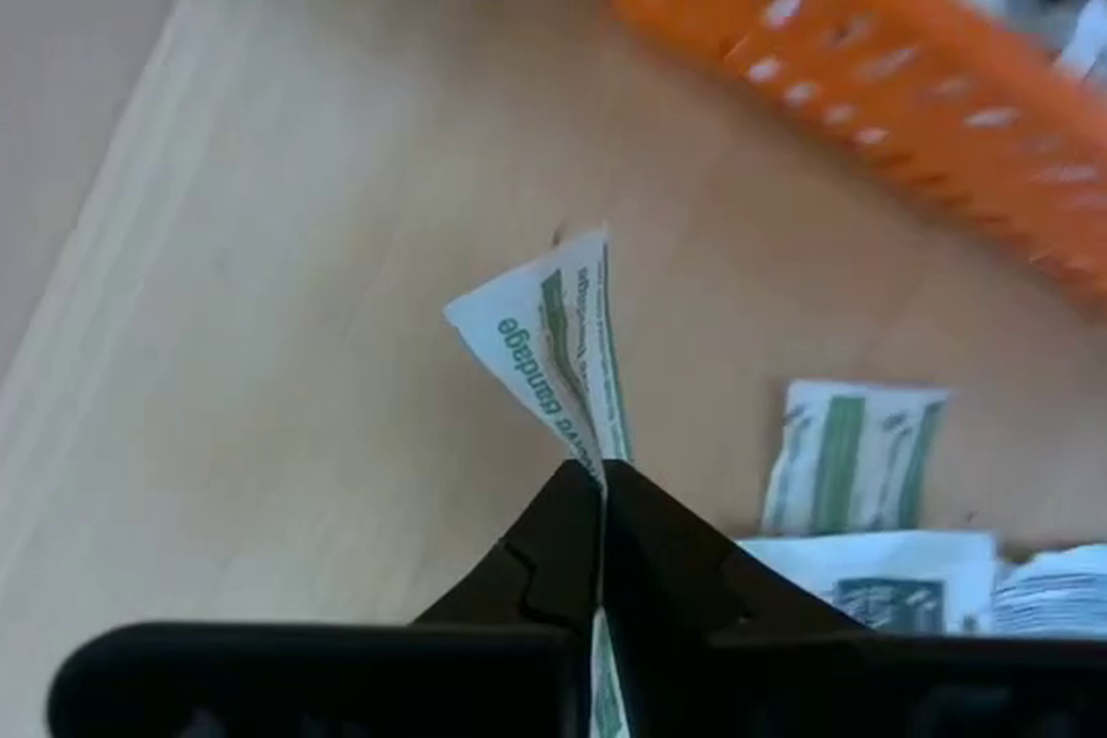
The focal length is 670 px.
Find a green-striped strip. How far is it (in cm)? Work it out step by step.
Pixel: (839, 454)
Edge pixels: (827, 532), (847, 399)
Size in the image = √((847 - 827)² + (532 - 399)²) = 134 px
Physical size ≈ 2.7 cm
Depth = focal length × physical size / size in the image = 670 × 2.7 / 134 = 13.5 cm
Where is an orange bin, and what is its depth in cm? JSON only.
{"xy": [1007, 144], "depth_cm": 9.3}
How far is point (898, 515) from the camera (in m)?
0.132
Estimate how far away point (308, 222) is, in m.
0.111
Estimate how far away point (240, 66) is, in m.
0.106
